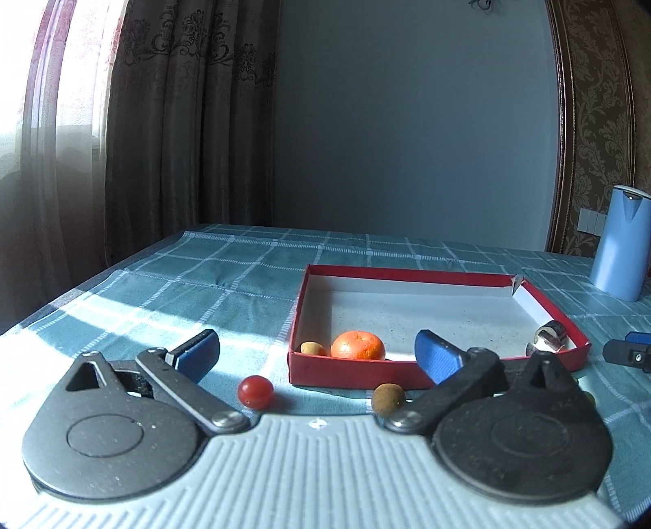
### Does nudging the small brown longan-like fruit at <388, 399> on its left side, as the camera sees it, move it closer or farther, relative to the cherry tomato at <255, 390>?
farther

### If this image were projected onto a thin translucent screen, which side of the small brown longan-like fruit at <388, 399> would the cherry tomato at <255, 390> seem to be on, left or right, to someone standing behind the screen?
right

